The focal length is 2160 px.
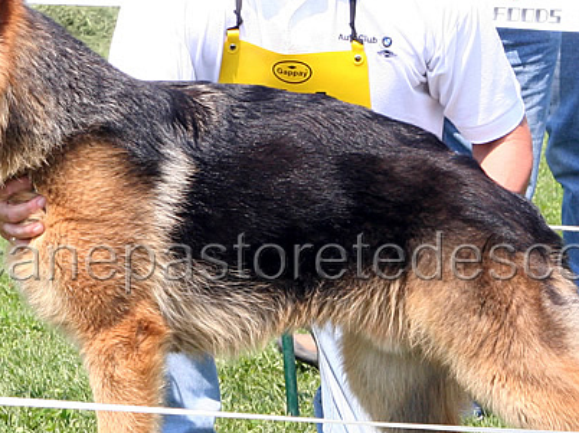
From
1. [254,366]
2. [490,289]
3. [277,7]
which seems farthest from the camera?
[254,366]

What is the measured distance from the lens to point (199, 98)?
21.5 feet

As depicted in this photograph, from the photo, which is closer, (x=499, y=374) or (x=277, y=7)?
(x=499, y=374)

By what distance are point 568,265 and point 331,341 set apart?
5.53 ft

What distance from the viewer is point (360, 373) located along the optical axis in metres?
7.45

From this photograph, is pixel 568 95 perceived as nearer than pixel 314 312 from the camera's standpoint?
No

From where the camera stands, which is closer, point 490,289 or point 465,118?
point 490,289

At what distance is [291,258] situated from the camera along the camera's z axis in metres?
6.29

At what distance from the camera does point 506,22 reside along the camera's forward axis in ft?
40.2

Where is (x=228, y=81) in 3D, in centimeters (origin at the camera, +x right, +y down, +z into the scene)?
(-21, -47, 756)

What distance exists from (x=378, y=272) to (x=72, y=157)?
3.08 feet

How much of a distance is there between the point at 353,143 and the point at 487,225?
48 centimetres

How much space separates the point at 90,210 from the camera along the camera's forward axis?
6111 millimetres

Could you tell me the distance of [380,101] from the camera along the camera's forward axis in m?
7.37

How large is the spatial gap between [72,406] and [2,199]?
113 centimetres

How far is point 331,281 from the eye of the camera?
627 centimetres

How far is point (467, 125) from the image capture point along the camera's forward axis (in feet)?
24.5

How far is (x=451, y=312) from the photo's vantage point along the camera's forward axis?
20.2 feet

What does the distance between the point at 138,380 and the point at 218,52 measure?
1.70 meters

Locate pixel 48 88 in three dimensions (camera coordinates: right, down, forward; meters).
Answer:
(-0.70, -0.37, 6.23)

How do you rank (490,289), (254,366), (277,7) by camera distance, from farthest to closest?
(254,366) > (277,7) > (490,289)

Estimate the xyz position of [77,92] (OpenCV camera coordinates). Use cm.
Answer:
(-62, -36, 625)

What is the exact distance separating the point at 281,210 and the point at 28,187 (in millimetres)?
741
